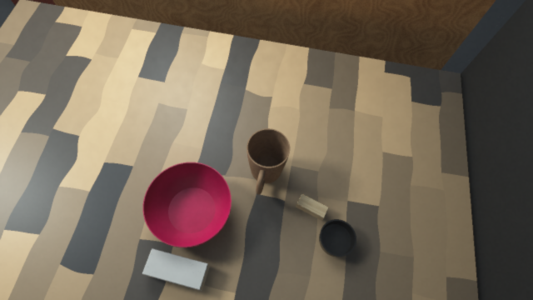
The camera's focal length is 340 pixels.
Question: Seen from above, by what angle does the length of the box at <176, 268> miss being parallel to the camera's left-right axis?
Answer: 14°

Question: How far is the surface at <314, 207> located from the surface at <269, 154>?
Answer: 13 centimetres

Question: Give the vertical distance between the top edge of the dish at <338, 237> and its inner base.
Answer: 2 centimetres

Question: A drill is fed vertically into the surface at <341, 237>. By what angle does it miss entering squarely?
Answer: 0°

